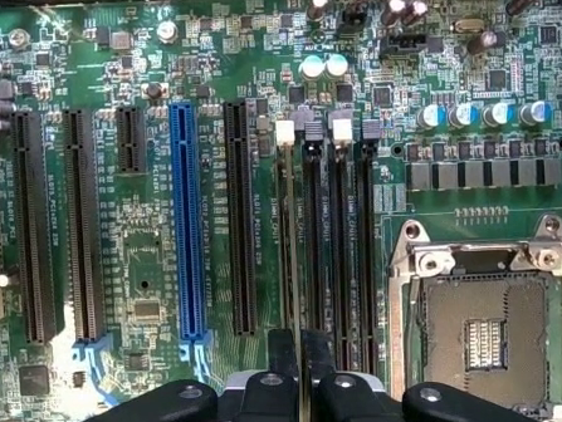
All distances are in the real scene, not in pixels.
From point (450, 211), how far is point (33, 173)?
6.48 inches

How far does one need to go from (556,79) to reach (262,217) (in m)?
0.130

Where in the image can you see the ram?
(293, 264)

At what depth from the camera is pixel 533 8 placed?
199mm

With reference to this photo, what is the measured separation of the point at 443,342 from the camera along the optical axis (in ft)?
0.663

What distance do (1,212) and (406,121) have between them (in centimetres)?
16.6

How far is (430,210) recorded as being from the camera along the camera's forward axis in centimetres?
20.1

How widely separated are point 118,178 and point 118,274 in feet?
0.127

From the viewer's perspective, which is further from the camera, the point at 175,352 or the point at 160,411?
the point at 175,352

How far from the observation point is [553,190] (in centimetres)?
20.3

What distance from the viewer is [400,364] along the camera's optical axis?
7.96 inches

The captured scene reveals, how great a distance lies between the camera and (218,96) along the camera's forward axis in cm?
19.5

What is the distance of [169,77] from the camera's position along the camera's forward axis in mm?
194

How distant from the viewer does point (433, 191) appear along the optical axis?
0.657 ft

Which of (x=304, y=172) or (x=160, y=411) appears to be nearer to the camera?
(x=160, y=411)

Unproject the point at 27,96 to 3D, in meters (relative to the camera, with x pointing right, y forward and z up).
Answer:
(-0.101, 0.191, 0.046)

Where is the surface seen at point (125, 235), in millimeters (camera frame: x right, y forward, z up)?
(-63, 197, -10)
